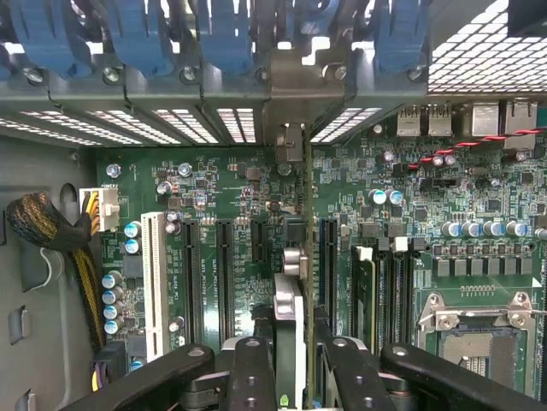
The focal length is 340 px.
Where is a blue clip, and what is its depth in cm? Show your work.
Pixel: (226, 38)
Opposite edges: (199, 39), (248, 35)
Apparent size = √((248 - 199)² + (39 - 35)²) = 49 px
Real size ≈ 1.2 cm
Depth = focal length × real size / apparent size = 340 × 1.2 / 49 = 8.3 cm
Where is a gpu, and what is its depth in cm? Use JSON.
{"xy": [288, 318], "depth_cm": 12.6}
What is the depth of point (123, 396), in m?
0.076
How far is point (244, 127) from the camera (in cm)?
13.8
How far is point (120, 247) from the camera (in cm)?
19.9
